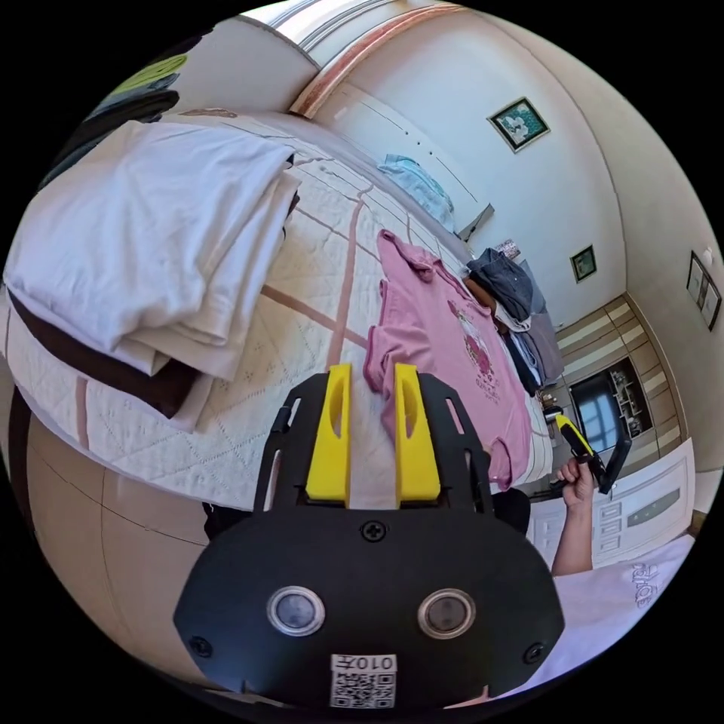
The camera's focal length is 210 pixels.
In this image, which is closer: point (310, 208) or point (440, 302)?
point (310, 208)
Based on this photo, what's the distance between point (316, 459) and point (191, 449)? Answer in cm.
11.6 centimeters
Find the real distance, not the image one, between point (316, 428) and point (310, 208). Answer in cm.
38.6 centimeters
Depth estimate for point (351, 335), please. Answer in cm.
22.3 centimeters
